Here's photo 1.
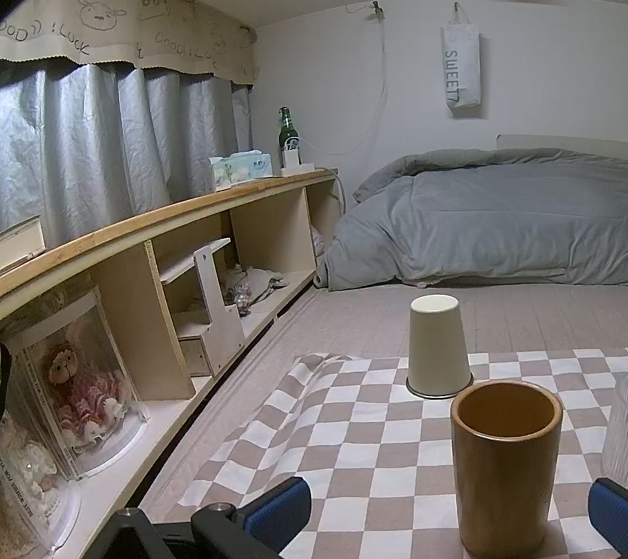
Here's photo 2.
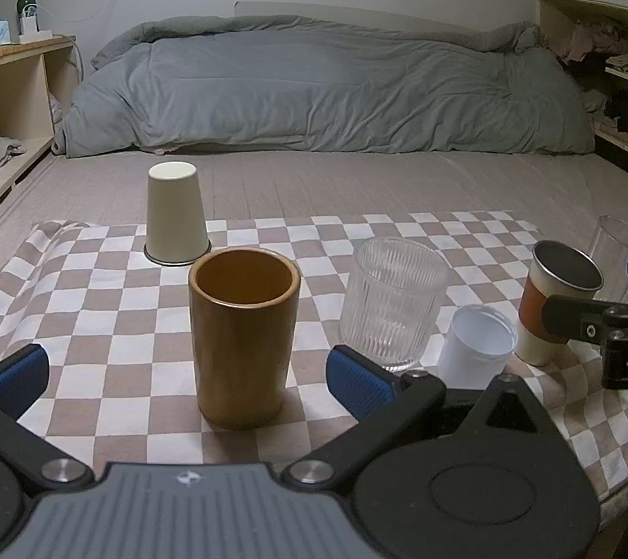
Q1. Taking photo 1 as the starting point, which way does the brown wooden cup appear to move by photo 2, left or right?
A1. left

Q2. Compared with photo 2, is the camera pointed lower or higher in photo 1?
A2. higher

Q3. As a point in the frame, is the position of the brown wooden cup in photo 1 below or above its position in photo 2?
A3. below

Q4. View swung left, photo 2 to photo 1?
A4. yes

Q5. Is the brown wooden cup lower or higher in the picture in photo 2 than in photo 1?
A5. higher

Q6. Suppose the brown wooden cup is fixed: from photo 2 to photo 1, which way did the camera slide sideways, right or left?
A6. left

